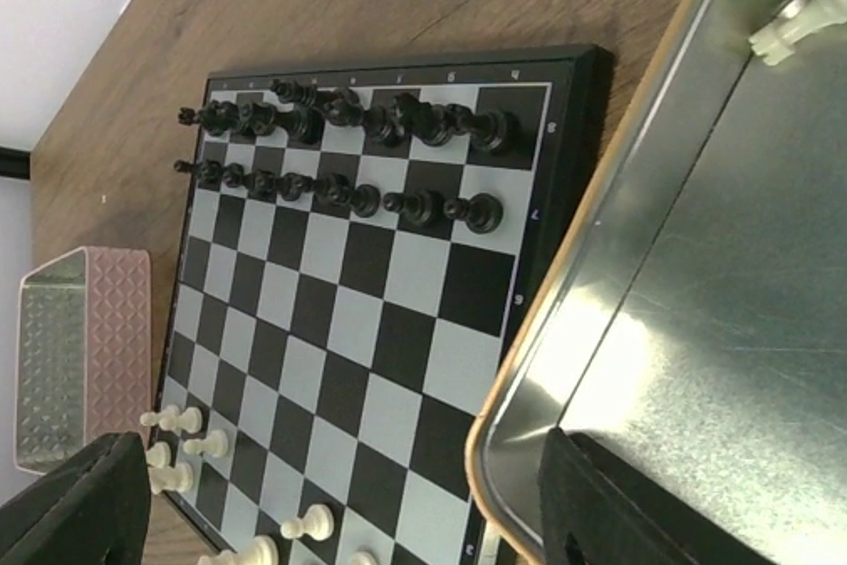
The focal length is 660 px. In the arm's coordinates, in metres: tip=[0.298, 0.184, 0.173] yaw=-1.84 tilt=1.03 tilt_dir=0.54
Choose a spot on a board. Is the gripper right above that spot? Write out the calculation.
Board: pixel (337, 339)
Where the gripper would land: (748, 420)
Error right in the picture ~ -0.167 m
Error up in the picture ~ 0.027 m
Picture right, in the arm's axes = (cos(yaw), sin(yaw)) = (cos(-1.84), sin(-1.84)) = (-0.266, -0.964)
Picture up, in the arm's axes = (-sin(yaw), cos(yaw)) = (0.964, -0.266)
Move = error right * picture right + error up * picture up = -0.167 * (-0.266, -0.964) + 0.027 * (0.964, -0.266) = (0.070, 0.154) m
Target = tip + move = (0.298, 0.184) + (0.070, 0.154) = (0.368, 0.338) m
Distance to move = sqrt(0.070**2 + 0.154**2) = 0.169 m
Lined up (within 0.02 m)? 0.169 >= 0.02, so no
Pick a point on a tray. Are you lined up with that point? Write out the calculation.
Tray: pixel (695, 331)
Where the gripper would land: (748, 420)
Error right in the picture ~ -0.012 m
Error up in the picture ~ 0.027 m
Picture right, in the arm's axes = (cos(yaw), sin(yaw)) = (cos(-1.84), sin(-1.84)) = (-0.266, -0.964)
Picture up, in the arm's axes = (-sin(yaw), cos(yaw)) = (0.964, -0.266)
Move = error right * picture right + error up * picture up = -0.012 * (-0.266, -0.964) + 0.027 * (0.964, -0.266) = (0.029, 0.004) m
Target = tip + move = (0.298, 0.184) + (0.029, 0.004) = (0.327, 0.188) m
Distance to move = sqrt(0.029**2 + 0.004**2) = 0.029 m
Lined up (within 0.02 m)? 0.029 >= 0.02, so no
